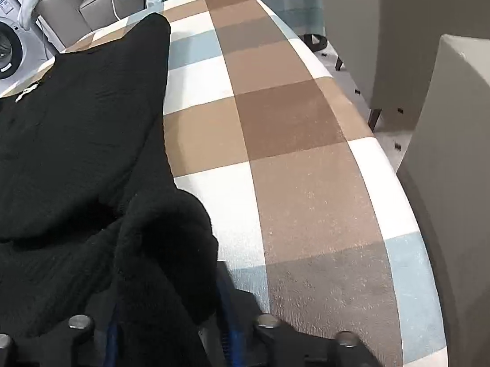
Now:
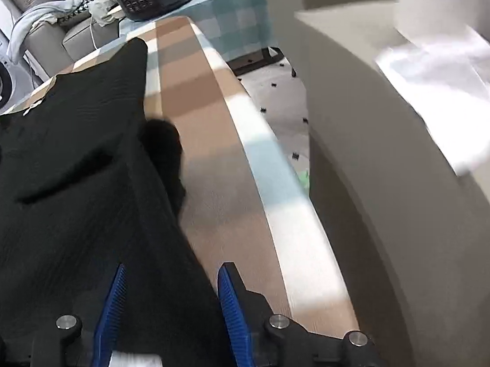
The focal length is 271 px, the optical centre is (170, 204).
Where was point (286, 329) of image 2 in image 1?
on the gripper
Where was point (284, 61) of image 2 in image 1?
[328, 51]
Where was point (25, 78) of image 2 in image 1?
[37, 44]
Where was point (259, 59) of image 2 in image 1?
hidden
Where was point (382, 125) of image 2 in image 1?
out of view
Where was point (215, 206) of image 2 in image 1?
hidden
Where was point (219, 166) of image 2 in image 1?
[352, 285]
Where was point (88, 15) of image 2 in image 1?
out of view
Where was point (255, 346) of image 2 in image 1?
on the gripper
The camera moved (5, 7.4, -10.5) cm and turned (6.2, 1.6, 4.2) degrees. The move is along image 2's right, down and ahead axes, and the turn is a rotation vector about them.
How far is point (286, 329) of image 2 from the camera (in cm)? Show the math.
In image 1: it moves with the camera, so can't triangulate
Depth ≈ 7.3 cm
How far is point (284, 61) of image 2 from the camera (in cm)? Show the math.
In image 1: (328, 51)
Lens distortion: too large to triangulate
Depth ≈ 97.1 cm
